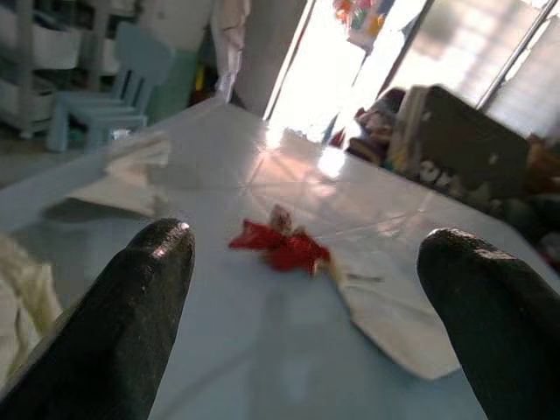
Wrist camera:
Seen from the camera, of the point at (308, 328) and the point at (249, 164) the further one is the point at (249, 164).
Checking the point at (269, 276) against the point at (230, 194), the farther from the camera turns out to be the point at (230, 194).
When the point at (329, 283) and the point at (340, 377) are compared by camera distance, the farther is the point at (329, 283).
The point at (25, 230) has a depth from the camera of 24.9 centimeters.
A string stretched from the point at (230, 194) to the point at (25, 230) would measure 21.1 centimeters.
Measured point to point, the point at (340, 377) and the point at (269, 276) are 10.3 centimeters apart.
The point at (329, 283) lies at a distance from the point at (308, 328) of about 7.1 centimeters.
